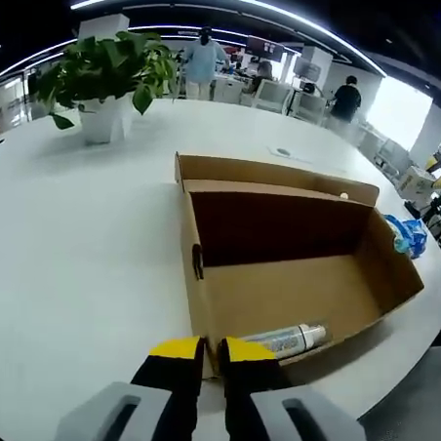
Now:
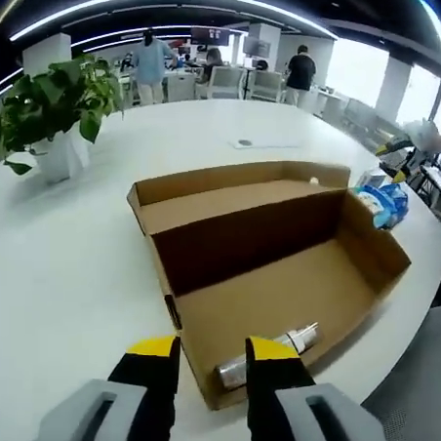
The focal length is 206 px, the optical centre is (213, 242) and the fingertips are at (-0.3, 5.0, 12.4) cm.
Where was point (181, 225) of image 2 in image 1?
[220, 192]
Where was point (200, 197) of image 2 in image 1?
[236, 183]
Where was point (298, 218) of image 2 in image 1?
[325, 220]
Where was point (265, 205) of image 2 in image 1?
[299, 197]
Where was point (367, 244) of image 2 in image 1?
[386, 263]
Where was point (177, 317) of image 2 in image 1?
[199, 270]
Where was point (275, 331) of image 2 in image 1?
[289, 322]
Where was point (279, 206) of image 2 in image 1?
[311, 202]
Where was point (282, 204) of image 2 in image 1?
[314, 201]
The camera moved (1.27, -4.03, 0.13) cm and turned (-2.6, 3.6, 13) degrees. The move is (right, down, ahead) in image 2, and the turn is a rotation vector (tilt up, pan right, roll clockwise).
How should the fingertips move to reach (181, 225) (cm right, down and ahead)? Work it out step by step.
Same point in image 1: (220, 192)
Lens distortion: small
Corrected for the turn = (220, 192) rotated by (2.6, -3.6, -13) degrees = (195, 183)
Parallax in y = 183 - 225 = -42 px
Pixels from centre = 183 - 242 = -59 px
Depth = (focal length * move down - pixels from centre * move ahead) / parallax = (206 * (-4.03) - (-59) * 0.13) / (-42) = (-830.18 - (-7.67)) / (-42) = -822.51 / (-42) = 19.6 cm
Right of the camera = (x - centre x) * depth / focal length = (181 - 213) * 19.6 / 206 = -3.0 cm
Down from the camera = (y - centre y) * depth / focal length = (225 - 242) * 19.6 / 206 = -1.6 cm
Offset = (right, down, depth) - fingertips = (-3.0, -1.6, 19.6) - (-0.3, 5.0, 12.4) = (-2.7, -6.6, 7.2) cm
Between the fingers? no
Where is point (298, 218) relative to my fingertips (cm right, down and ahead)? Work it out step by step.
Same point in image 1: (325, 220)
Lens distortion: too large to triangulate
Depth by eye ≈ 25.5 cm
Right of the camera ≈ 11.2 cm
Down from the camera ≈ -3.3 cm
Offset = (right, down, depth) - fingertips = (11.2, -3.3, 25.5) - (-0.3, 5.0, 12.4) = (11.5, -8.3, 13.1) cm
Between the fingers? no
